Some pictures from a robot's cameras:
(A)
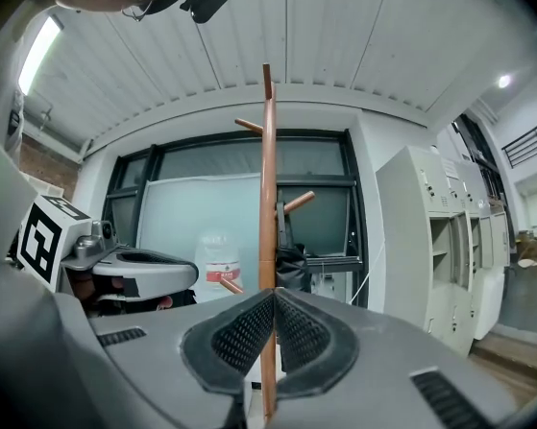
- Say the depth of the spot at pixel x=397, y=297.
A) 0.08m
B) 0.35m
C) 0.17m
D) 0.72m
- D
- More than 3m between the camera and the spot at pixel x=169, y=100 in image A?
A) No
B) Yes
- A
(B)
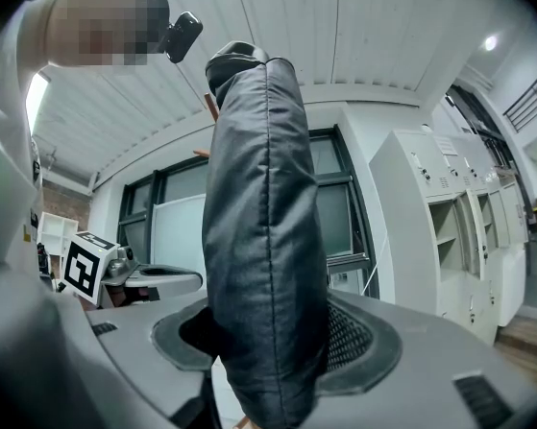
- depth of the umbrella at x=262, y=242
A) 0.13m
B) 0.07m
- B
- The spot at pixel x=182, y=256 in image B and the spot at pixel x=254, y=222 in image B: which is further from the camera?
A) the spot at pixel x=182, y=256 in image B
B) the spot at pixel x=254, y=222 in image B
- A
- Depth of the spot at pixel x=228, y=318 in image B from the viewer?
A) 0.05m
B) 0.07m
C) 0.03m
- B
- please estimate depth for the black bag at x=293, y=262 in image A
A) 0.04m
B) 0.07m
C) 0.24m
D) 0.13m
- C
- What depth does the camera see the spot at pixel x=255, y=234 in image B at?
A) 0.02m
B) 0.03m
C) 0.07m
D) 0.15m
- C
